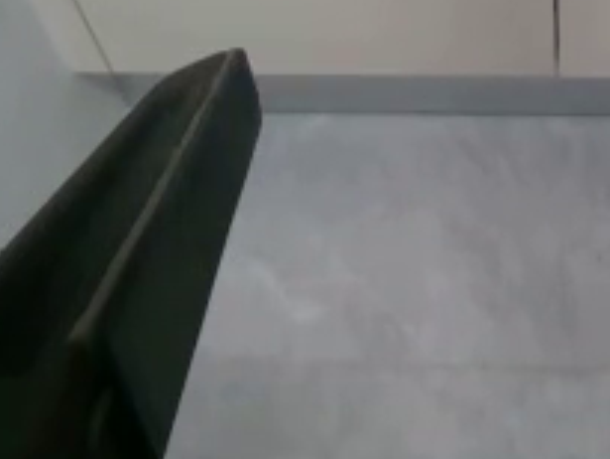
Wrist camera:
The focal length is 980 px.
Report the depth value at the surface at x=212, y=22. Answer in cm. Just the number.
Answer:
87.4
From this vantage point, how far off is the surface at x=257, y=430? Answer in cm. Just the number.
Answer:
84.7
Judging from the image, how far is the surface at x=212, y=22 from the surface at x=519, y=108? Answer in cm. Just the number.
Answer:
31.8
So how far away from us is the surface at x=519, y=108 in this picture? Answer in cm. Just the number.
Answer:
97.1
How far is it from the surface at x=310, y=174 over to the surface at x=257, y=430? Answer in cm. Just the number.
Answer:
26.7
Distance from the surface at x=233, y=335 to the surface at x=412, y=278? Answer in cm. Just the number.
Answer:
16.4
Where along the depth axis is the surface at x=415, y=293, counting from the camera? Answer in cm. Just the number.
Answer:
88.7
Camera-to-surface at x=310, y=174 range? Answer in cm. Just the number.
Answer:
99.2
